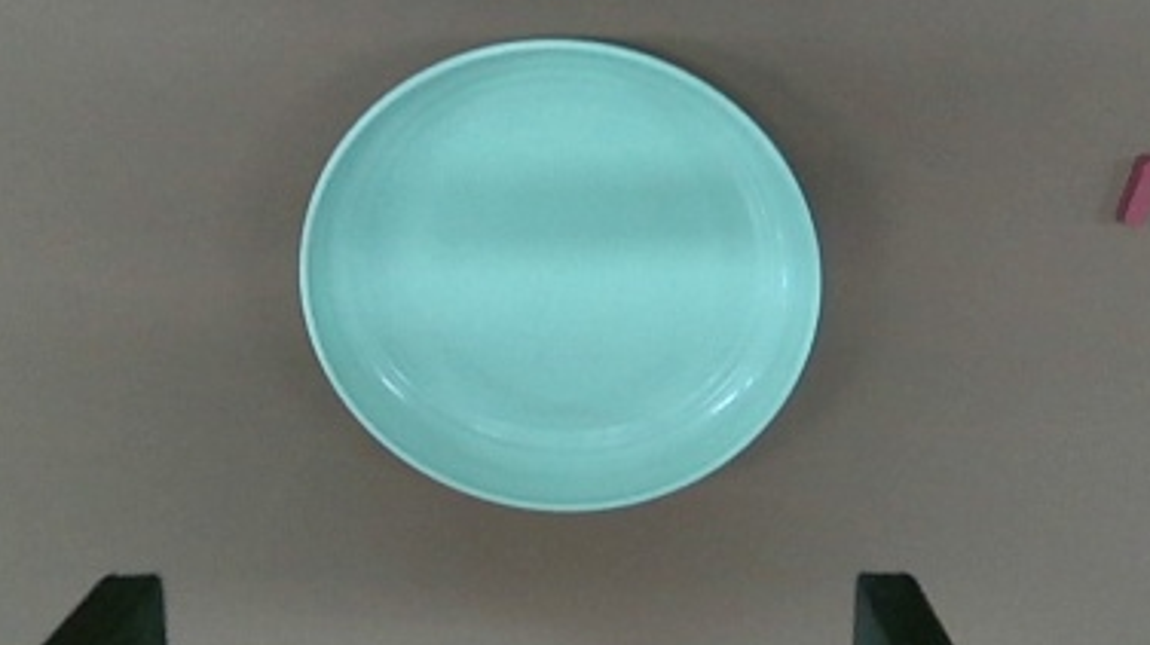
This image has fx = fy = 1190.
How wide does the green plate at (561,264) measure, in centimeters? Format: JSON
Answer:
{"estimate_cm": 19.5}
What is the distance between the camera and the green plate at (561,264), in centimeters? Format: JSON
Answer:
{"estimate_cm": 46.7}
